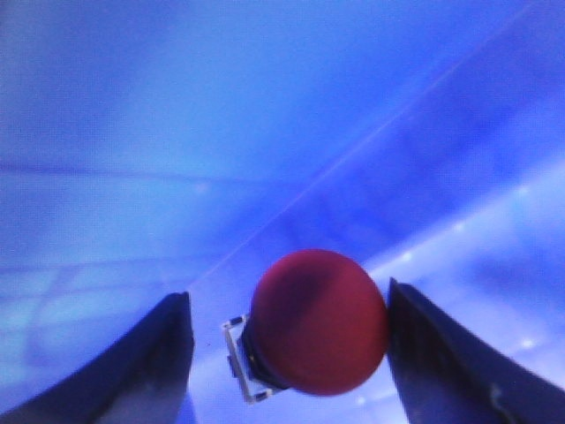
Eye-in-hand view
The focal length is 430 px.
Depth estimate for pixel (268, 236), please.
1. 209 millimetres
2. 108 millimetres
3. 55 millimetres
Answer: 1
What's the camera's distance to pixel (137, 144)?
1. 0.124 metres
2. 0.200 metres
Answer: 1
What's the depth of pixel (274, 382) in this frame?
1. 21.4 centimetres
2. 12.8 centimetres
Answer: 2
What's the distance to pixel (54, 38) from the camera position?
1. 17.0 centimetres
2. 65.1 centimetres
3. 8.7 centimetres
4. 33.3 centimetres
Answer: 3
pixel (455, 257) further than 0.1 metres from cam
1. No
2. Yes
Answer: 2
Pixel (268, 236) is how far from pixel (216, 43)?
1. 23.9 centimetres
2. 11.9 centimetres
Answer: 2
